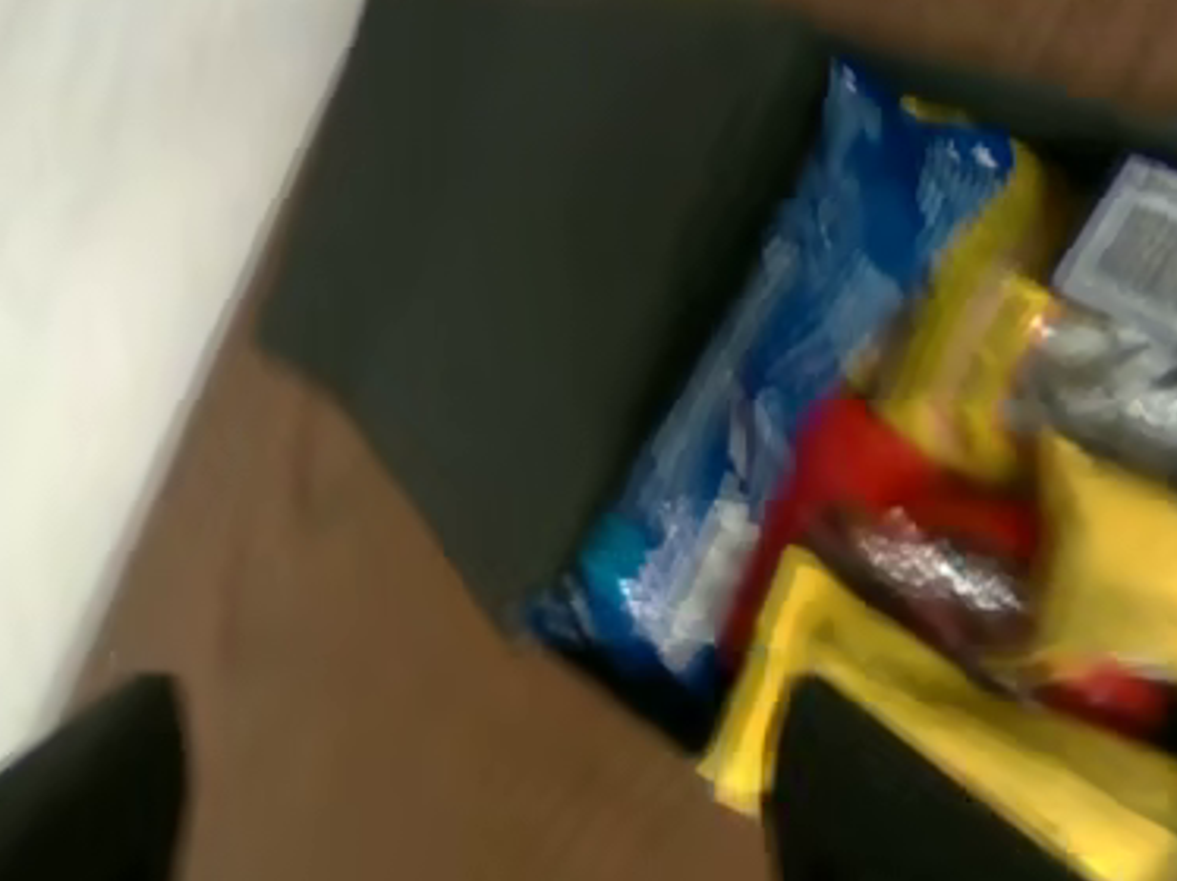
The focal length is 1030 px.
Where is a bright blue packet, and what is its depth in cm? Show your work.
Pixel: (907, 174)
Opposite edges: (614, 671), (920, 120)
Size in the image = √((920 - 614)² + (671 - 120)²) = 630 px
Actual size ≈ 17.5 cm
Depth = focal length × actual size / size in the image = 1030 × 17.5 / 630 = 28.6 cm
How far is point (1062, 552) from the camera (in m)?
0.239
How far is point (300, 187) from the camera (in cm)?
49.3
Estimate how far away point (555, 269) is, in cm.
36.7
